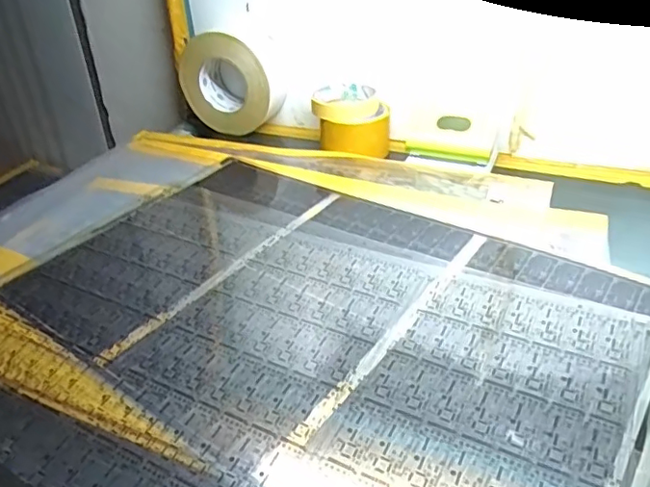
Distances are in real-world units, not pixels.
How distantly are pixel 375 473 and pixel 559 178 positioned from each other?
0.480m

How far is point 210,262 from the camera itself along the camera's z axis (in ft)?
1.750

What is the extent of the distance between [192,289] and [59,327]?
0.372 feet

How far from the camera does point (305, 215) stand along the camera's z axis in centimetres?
60.3

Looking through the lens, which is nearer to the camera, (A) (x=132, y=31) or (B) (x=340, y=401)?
(B) (x=340, y=401)

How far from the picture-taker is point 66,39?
3.614ft

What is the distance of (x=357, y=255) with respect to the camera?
533 millimetres

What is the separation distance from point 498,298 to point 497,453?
0.154m

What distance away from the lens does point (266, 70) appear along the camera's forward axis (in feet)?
2.561

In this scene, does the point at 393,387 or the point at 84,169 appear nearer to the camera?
the point at 393,387

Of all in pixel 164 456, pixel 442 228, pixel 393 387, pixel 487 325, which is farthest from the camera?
pixel 442 228

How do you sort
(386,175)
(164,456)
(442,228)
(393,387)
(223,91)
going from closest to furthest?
(164,456), (393,387), (442,228), (386,175), (223,91)

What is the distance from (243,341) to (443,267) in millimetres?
194

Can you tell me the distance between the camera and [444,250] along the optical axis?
535 mm

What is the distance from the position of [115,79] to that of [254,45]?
1.235 ft

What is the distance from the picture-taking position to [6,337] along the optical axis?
0.451 metres

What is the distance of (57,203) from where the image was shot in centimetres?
64.6

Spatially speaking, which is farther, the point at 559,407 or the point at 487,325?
the point at 487,325

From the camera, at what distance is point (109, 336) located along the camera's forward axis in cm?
44.5

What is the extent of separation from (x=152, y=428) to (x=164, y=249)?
21.7 cm

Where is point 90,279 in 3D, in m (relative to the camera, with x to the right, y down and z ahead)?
(-0.216, 0.033, 0.507)

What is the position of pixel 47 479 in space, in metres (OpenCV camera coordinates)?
(-0.172, 0.147, 0.341)

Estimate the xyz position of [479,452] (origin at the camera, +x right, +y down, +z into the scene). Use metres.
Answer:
(0.093, 0.127, 0.348)
